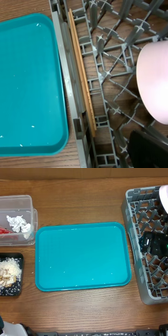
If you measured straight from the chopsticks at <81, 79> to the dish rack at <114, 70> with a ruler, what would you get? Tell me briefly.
They're about 70mm apart.
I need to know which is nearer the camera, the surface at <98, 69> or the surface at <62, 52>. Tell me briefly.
Looks like the surface at <62, 52>.
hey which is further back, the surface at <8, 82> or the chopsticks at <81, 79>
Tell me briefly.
The surface at <8, 82>, by depth.
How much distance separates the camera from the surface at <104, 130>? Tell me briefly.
Approximately 305mm.
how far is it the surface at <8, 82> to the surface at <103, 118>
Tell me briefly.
224mm
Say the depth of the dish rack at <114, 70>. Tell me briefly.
It's about 309mm away.
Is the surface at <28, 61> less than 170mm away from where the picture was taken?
No
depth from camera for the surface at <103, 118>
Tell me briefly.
I'd say 304mm.
